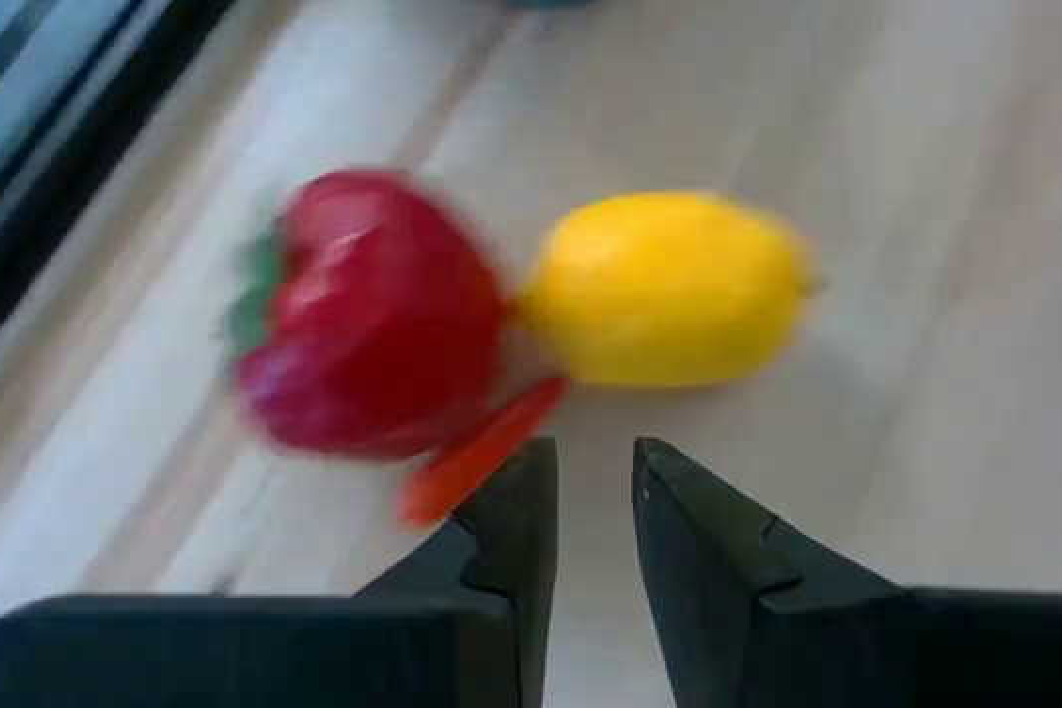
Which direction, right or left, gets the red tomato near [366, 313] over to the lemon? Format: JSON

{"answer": "right"}

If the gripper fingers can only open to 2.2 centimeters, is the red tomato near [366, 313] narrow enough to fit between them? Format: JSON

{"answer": false}

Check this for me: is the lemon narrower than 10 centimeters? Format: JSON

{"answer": true}

